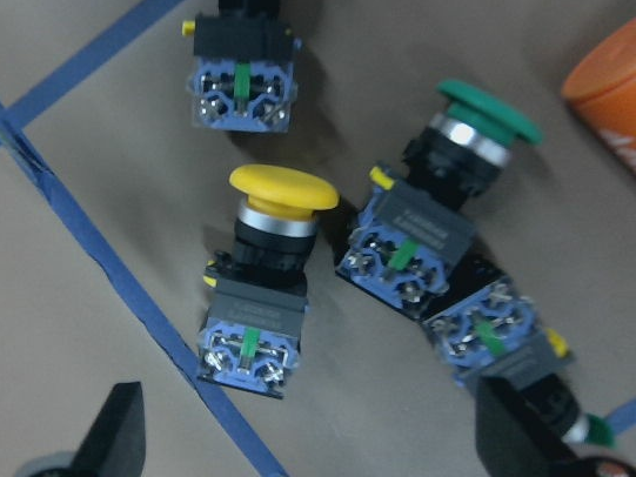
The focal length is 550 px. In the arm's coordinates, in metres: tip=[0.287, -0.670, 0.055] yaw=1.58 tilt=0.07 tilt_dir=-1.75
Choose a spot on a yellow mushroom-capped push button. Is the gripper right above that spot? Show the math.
Yellow mushroom-capped push button: pixel (279, 192)
Going straight down, the gripper lands at: (305, 350)
Offset right in the picture: about -0.007 m
Offset up in the picture: about 0.057 m
Picture right, in the arm's axes = (cos(yaw), sin(yaw)) = (cos(1.58), sin(1.58)) = (-0.009, 1.000)
Picture up, in the arm's axes = (-sin(yaw), cos(yaw)) = (-1.000, -0.009)
Move = offset right * picture right + offset up * picture up = -0.007 * (-0.009, 1.000) + 0.057 * (-1.000, -0.009) = (-0.057, -0.008) m
New position = tip + move = (0.287, -0.670) + (-0.057, -0.008) = (0.230, -0.678) m
Length of the move = sqrt((-0.057)^2 + (-0.008)^2) = 0.058 m
Lined up (within 0.02 m)? 0.058 >= 0.02, so no
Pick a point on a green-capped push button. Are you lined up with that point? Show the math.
Green-capped push button: pixel (475, 107)
Going straight down, the gripper lands at: (305, 350)
Offset right in the picture: about 0.055 m
Offset up in the picture: about 0.083 m
Picture right, in the arm's axes = (cos(yaw), sin(yaw)) = (cos(1.58), sin(1.58)) = (-0.009, 1.000)
Picture up, in the arm's axes = (-sin(yaw), cos(yaw)) = (-1.000, -0.009)
Move = offset right * picture right + offset up * picture up = 0.055 * (-0.009, 1.000) + 0.083 * (-1.000, -0.009) = (-0.083, 0.054) m
New position = tip + move = (0.287, -0.670) + (-0.083, 0.054) = (0.204, -0.616) m
Length of the move = sqrt((-0.083)^2 + 0.054^2) = 0.099 m
Lined up (within 0.02 m)? 0.099 >= 0.02, so no
